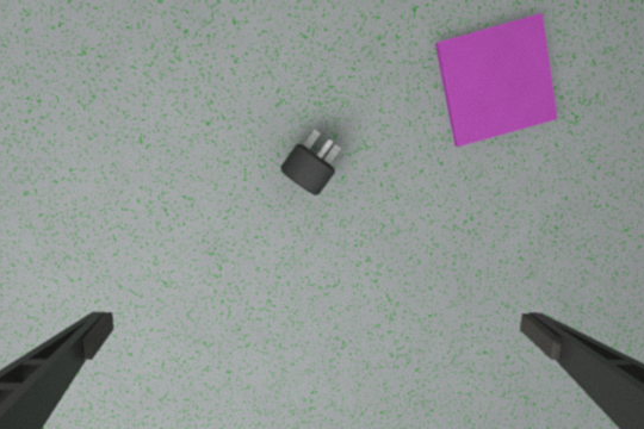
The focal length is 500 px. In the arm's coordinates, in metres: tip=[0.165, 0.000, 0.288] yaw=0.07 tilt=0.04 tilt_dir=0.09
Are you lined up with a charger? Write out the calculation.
Charger: pixel (310, 165)
Spot straight below the gripper: (275, 160)
Gap right in the image: about 0.027 m
Gap up in the image: about 0.002 m
Image right, in the arm's axes = (cos(yaw), sin(yaw)) = (cos(0.07), sin(0.07)) = (0.998, 0.070)
Image up, in the arm's axes = (-sin(yaw), cos(yaw)) = (-0.070, 0.998)
Move = gap right * image right + gap up * image up = 0.027 * (0.998, 0.070) + 0.002 * (-0.070, 0.998) = (0.027, 0.004) m
Target = tip + move = (0.165, 0.000) + (0.027, 0.004) = (0.192, 0.004) m
Length of the move = sqrt(0.027^2 + 0.004^2) = 0.027 m
Lined up (within 0.02 m)? 0.027 >= 0.02, so no
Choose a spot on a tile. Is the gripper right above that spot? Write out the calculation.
Tile: pixel (497, 80)
Spot straight below the gripper: (275, 160)
Gap right in the image: about 0.191 m
Gap up in the image: about 0.071 m
Image right, in the arm's axes = (cos(yaw), sin(yaw)) = (cos(0.07), sin(0.07)) = (0.998, 0.070)
Image up, in the arm's axes = (-sin(yaw), cos(yaw)) = (-0.070, 0.998)
Move = gap right * image right + gap up * image up = 0.191 * (0.998, 0.070) + 0.071 * (-0.070, 0.998) = (0.186, 0.084) m
Target = tip + move = (0.165, 0.000) + (0.186, 0.084) = (0.351, 0.084) m
Length of the move = sqrt(0.186^2 + 0.084^2) = 0.204 m
Lined up (within 0.02 m)? 0.204 >= 0.02, so no
